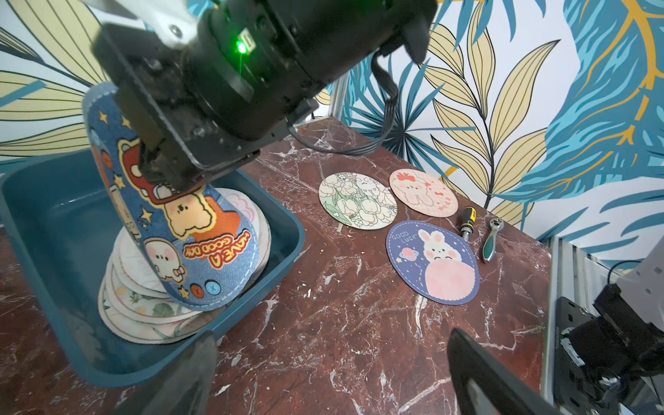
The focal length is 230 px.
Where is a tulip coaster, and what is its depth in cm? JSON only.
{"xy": [356, 199], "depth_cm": 52.1}
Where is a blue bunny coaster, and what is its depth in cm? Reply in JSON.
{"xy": [197, 239], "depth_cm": 18.9}
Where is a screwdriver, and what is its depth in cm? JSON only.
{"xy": [469, 215], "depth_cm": 52.9}
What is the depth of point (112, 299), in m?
0.278
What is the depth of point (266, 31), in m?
0.099
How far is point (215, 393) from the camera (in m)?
0.248
